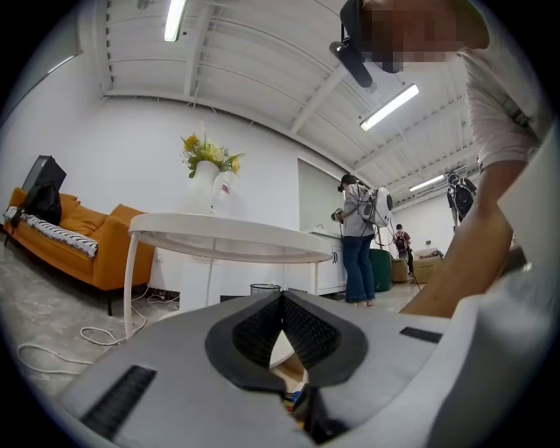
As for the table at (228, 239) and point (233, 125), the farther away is point (233, 125).
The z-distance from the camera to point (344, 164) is 2.82m.
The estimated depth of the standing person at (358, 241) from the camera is 1.30m.
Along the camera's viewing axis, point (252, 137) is 1.97m out.
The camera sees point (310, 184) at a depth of 2.42m.
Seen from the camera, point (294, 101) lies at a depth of 1.75m.
